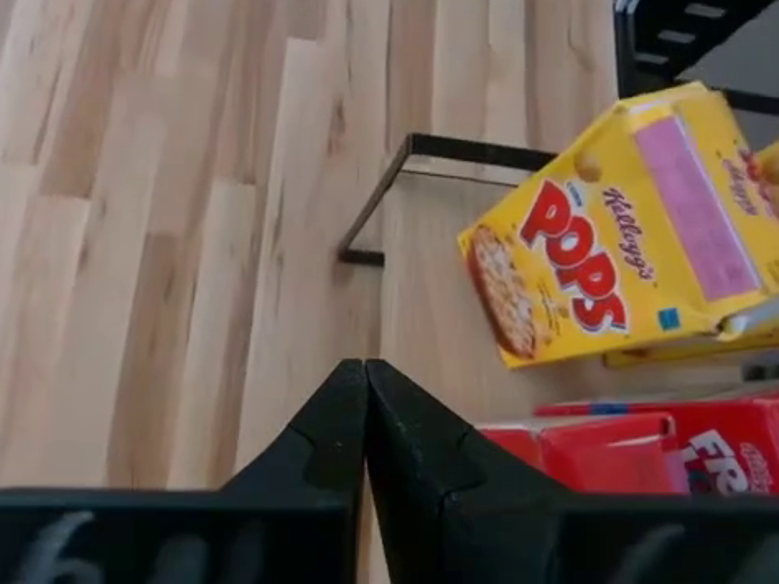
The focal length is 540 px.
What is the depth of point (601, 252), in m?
0.187
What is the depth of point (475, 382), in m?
0.265
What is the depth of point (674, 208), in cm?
15.8
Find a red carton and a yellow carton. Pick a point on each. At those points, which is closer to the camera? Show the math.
Red carton: at (756, 428), depth: about 15.0 cm
Yellow carton: at (629, 254), depth: about 17.5 cm
Depths: 15.0 < 17.5
Closer: red carton
